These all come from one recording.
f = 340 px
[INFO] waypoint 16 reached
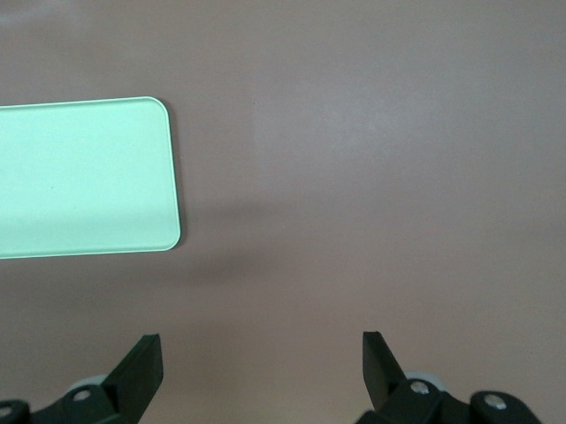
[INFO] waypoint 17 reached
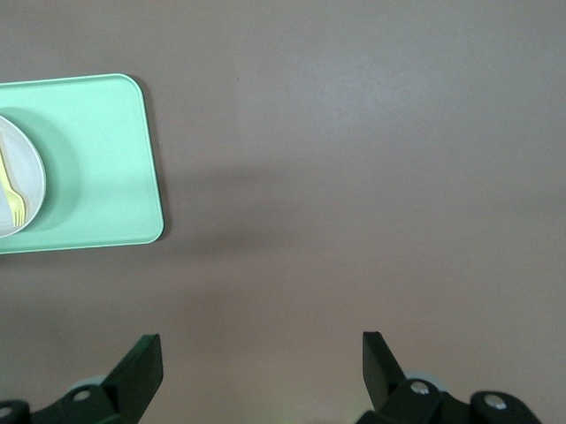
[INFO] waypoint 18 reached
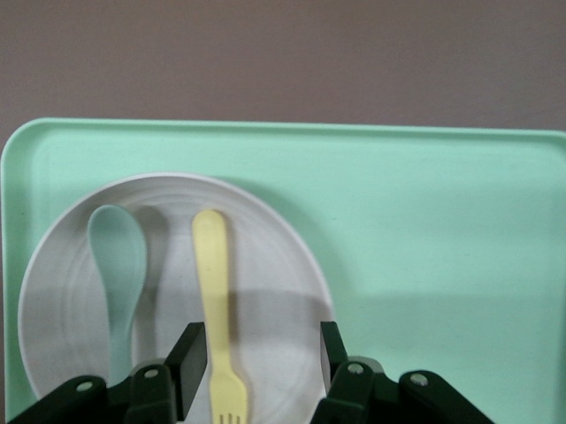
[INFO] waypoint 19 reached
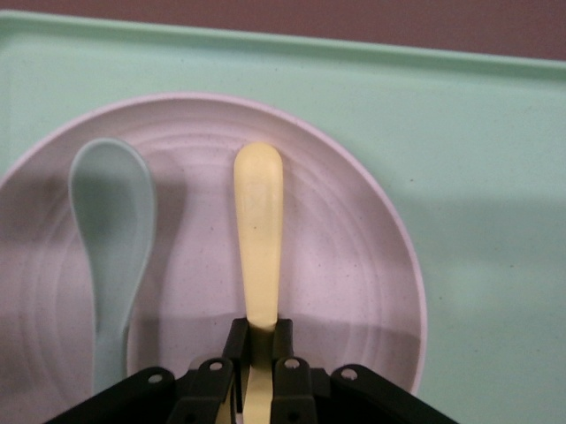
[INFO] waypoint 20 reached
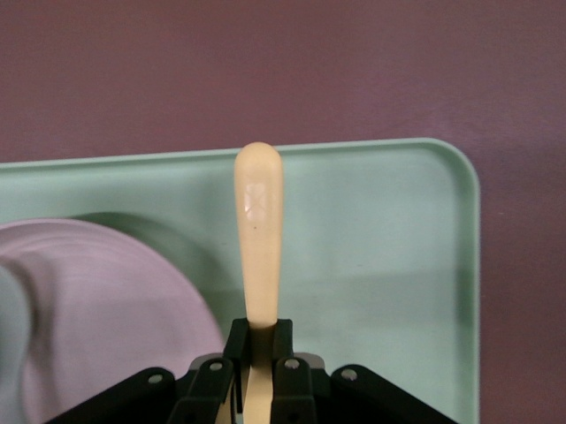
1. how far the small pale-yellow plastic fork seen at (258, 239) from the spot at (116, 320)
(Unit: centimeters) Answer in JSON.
{"answer_cm": 15.1}
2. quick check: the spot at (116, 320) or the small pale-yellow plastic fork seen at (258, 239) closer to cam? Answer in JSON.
{"answer": "small pale-yellow plastic fork seen at (258, 239)"}
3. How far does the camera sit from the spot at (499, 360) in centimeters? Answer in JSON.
{"answer_cm": 22.8}
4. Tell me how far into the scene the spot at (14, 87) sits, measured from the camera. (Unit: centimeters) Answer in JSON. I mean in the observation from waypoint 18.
{"answer_cm": 23.1}
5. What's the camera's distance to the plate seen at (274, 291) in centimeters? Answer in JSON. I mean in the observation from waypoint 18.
{"answer_cm": 22.2}
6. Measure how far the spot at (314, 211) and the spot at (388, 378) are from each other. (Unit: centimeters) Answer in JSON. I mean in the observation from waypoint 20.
{"answer_cm": 12.3}
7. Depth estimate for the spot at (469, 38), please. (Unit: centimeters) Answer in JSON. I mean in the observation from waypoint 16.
{"answer_cm": 54.6}
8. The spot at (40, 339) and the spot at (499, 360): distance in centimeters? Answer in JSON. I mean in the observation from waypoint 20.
{"answer_cm": 30.1}
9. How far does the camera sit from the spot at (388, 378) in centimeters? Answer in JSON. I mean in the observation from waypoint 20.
{"answer_cm": 22.6}
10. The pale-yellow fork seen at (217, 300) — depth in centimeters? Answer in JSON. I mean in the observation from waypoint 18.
{"answer_cm": 21.6}
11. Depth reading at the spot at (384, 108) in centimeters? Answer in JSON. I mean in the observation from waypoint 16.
{"answer_cm": 56.7}
